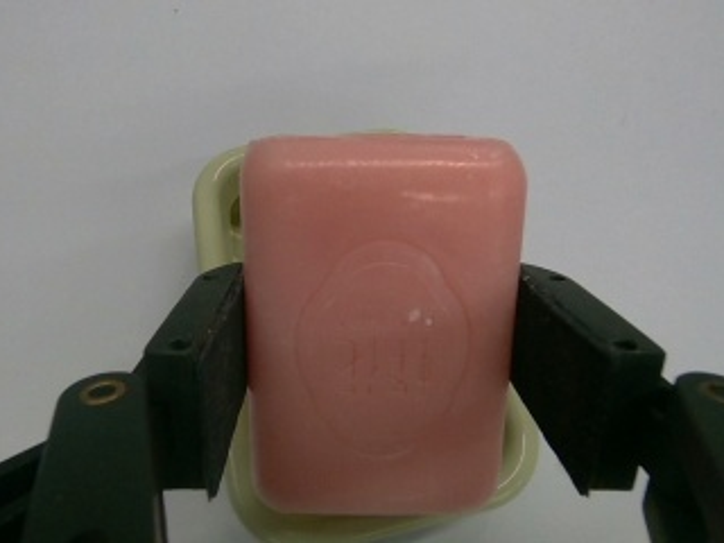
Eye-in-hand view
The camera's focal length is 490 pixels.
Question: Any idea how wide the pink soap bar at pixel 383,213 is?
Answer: 0.048 m

